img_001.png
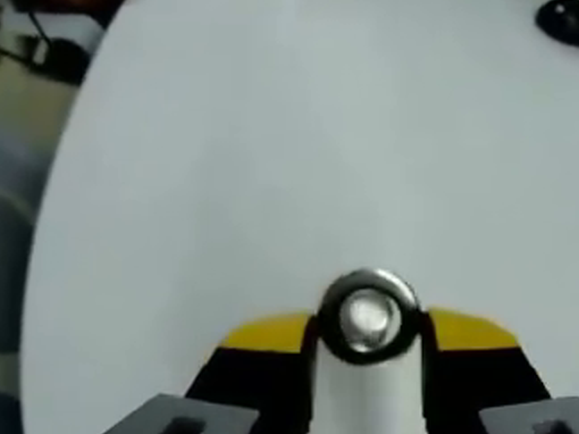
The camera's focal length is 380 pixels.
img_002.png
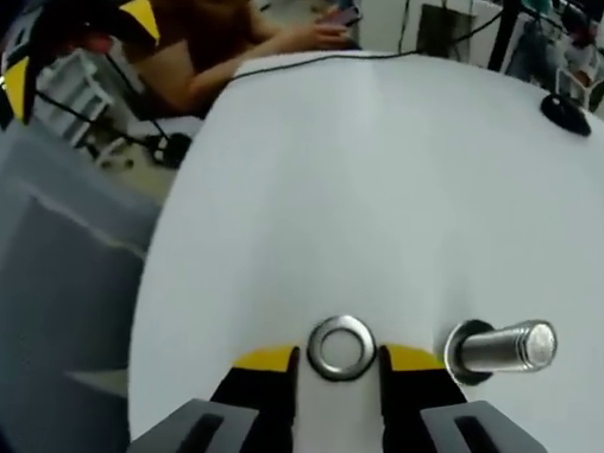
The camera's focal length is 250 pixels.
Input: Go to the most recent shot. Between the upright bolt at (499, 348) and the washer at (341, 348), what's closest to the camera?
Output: The upright bolt
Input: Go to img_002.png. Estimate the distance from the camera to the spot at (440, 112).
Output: 20.0 cm
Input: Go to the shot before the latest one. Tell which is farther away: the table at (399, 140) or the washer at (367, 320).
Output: The table
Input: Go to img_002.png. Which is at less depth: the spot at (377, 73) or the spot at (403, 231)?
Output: The spot at (403, 231)
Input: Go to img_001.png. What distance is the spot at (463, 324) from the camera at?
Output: 9.0 cm
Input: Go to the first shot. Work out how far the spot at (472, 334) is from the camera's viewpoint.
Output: 8.5 cm
